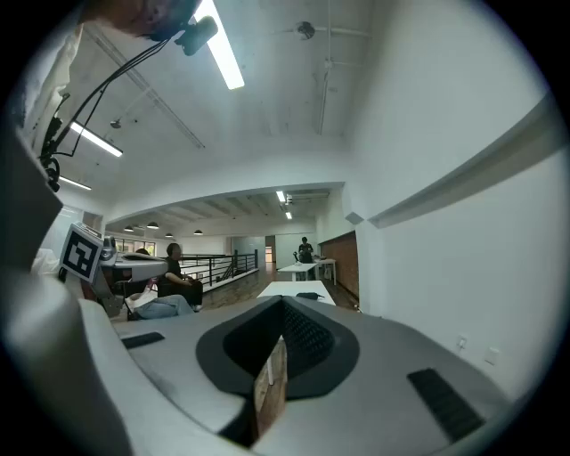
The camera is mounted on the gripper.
Q: Give a pixel on a distant table, and its distance along the optical axis in feet.
A: x=290, y=289, 4 feet
Q: Quick check: how far is the point at x=334, y=231 from the point at x=332, y=271? No need to be exact.
A: around 4 feet
Q: What's the range from the camera to the point at x=326, y=127? No need to be exact.
A: around 6 feet
